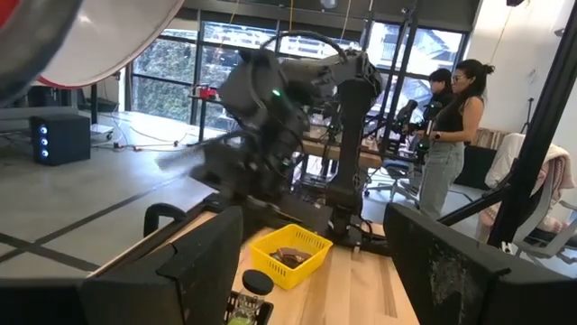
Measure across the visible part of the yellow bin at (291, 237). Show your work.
Real size ≈ 12.0 cm
Opposite edges: (267, 235), (314, 270)
Size in pixels = √((314 - 267)² + (270 - 235)²) = 59 px
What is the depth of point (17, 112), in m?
3.097
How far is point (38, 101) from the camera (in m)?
3.173
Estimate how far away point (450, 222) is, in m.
0.672
